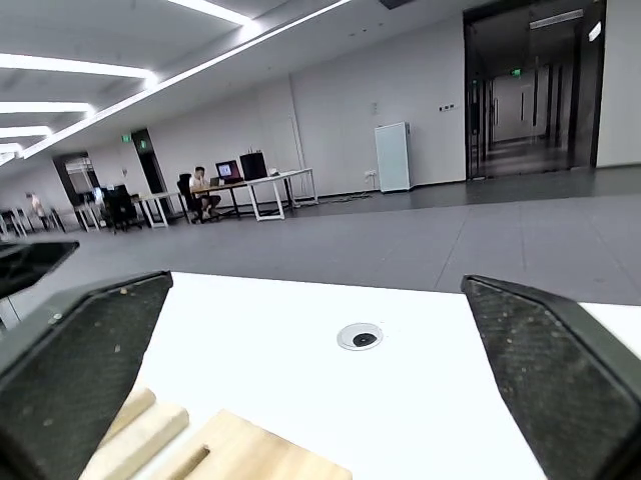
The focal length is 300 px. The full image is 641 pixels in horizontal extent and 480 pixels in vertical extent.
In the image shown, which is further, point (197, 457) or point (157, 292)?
point (197, 457)

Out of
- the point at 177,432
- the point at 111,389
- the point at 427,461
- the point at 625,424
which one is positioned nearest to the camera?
the point at 625,424

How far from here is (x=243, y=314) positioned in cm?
50.5

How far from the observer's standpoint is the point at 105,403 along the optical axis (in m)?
0.066

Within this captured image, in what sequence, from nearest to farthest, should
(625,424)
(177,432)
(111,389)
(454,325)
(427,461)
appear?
(625,424) → (111,389) → (427,461) → (177,432) → (454,325)

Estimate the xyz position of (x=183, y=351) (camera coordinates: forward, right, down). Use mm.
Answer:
(430, -191, 131)

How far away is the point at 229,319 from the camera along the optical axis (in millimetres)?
498

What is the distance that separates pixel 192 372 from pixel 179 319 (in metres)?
0.182

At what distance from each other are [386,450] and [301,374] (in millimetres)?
126

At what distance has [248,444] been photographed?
235 mm

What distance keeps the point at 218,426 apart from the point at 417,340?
22.5cm

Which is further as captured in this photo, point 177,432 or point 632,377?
point 177,432

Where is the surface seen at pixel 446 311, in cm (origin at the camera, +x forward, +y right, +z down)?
(39.9, 16.7, 6.9)

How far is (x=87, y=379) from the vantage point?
0.202 ft

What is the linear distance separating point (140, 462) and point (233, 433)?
0.078 m

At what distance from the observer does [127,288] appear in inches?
2.95

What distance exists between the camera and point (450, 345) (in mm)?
334

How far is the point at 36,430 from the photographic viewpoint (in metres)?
0.050

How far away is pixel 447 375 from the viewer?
293mm

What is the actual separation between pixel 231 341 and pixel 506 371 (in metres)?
0.403

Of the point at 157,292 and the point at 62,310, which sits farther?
the point at 157,292

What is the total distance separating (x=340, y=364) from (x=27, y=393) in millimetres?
313

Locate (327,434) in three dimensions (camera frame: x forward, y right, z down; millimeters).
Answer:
(254, 7, 147)
